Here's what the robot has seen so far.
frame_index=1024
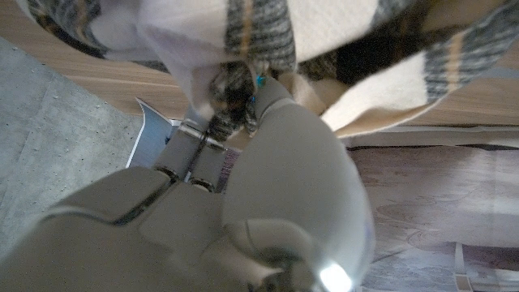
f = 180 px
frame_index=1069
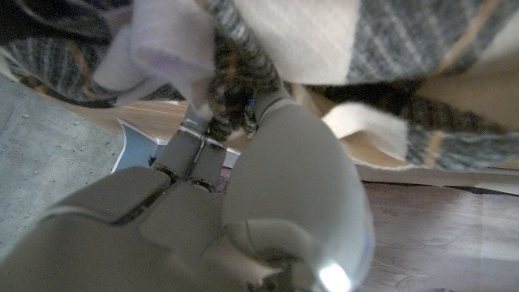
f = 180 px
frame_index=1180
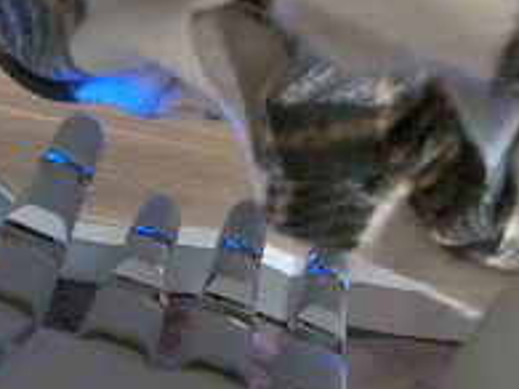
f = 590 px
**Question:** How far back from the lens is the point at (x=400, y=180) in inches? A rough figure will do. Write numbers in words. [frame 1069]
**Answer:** Fifteen inches

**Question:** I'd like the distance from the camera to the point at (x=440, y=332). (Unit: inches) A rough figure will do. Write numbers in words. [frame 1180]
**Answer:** Seventeen inches

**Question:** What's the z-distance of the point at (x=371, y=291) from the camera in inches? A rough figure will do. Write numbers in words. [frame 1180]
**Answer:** Eighteen inches

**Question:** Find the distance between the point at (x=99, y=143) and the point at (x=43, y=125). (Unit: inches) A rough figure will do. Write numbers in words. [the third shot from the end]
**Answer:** Five inches

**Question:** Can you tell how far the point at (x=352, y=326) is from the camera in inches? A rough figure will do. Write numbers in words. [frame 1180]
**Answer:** Eighteen inches

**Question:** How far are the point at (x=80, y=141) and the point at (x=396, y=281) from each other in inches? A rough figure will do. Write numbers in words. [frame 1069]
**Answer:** Twenty-eight inches

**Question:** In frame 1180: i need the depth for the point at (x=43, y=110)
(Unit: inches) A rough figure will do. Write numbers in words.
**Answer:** Fifteen inches

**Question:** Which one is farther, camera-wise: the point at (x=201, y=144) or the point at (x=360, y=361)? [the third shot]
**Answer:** The point at (x=360, y=361)

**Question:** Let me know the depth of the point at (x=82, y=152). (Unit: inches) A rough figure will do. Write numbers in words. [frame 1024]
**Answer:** Seventeen inches

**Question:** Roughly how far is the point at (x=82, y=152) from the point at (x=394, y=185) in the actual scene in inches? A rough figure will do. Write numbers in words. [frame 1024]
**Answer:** Twenty-seven inches

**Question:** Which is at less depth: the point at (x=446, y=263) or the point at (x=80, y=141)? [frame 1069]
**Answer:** The point at (x=446, y=263)

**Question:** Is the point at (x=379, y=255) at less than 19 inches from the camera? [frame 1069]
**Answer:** Yes

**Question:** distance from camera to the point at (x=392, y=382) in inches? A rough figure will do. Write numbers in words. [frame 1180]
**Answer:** Sixteen inches

